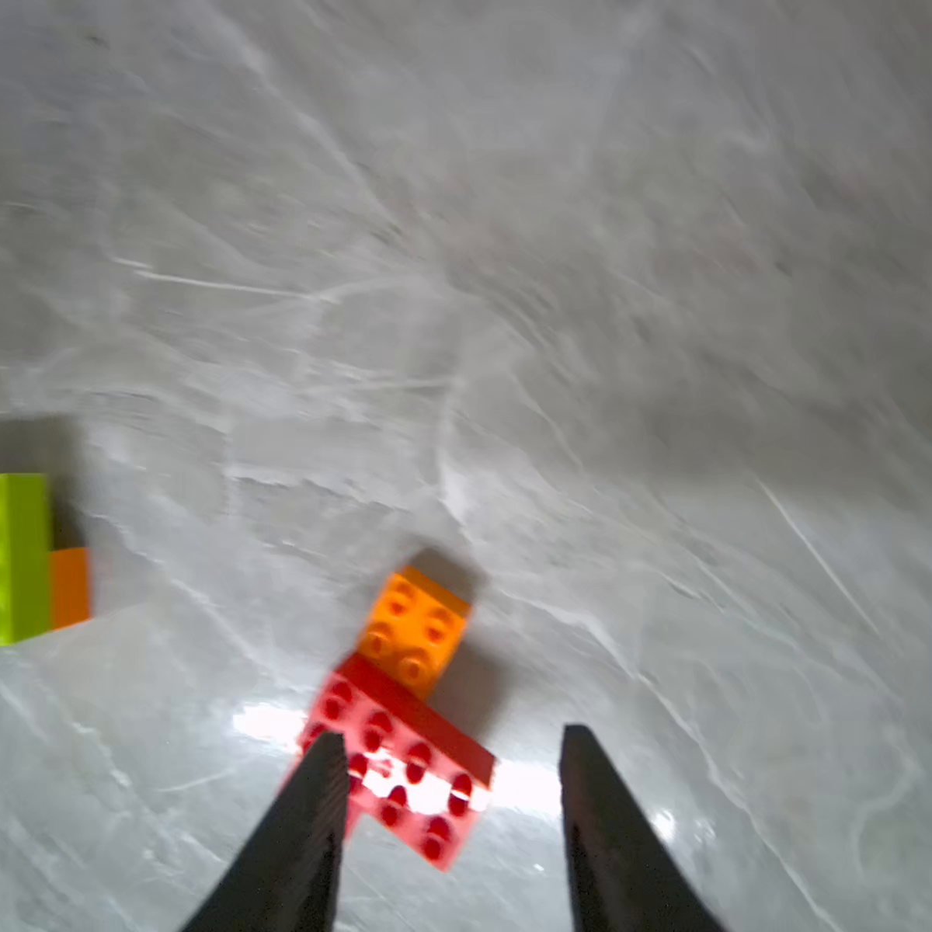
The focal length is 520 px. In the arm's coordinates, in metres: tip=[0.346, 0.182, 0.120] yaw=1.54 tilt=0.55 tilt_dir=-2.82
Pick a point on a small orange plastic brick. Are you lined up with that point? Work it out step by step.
Small orange plastic brick: at (421, 616)
Going straight down, the gripper lands at: (504, 617)
Gap right in the image ≈ -0.029 m
Gap up in the image ≈ 0.003 m
Image right, in the arm's axes = (cos(yaw), sin(yaw)) = (cos(1.54), sin(1.54)) = (0.031, 1.000)
Image up, in the arm's axes = (-sin(yaw), cos(yaw)) = (-1.000, 0.031)
Move = gap right * image right + gap up * image up = -0.029 * (0.031, 1.000) + 0.003 * (-1.000, 0.031) = (-0.004, -0.029) m
New position = tip + move = (0.346, 0.182) + (-0.004, -0.029) = (0.342, 0.153) m
Distance to move = sqrt((-0.004)^2 + (-0.029)^2) = 0.029 m
Lined up (within 0.02 m)? 0.029 >= 0.02, so no
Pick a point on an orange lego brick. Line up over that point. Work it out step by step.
Orange lego brick: at (68, 561)
Going straight down, the gripper lands at: (504, 617)
Gap right in the image ≈ -0.194 m
Gap up in the image ≈ 0.016 m
Image right, in the arm's axes = (cos(yaw), sin(yaw)) = (cos(1.54), sin(1.54)) = (0.031, 1.000)
Image up, in the arm's axes = (-sin(yaw), cos(yaw)) = (-1.000, 0.031)
Move = gap right * image right + gap up * image up = -0.194 * (0.031, 1.000) + 0.016 * (-1.000, 0.031) = (-0.022, -0.194) m
New position = tip + move = (0.346, 0.182) + (-0.022, -0.194) = (0.324, -0.012) m
Distance to move = sqrt((-0.022)^2 + (-0.194)^2) = 0.195 m
Lined up before moving (within 0.02 m)? 0.195 >= 0.02, so no
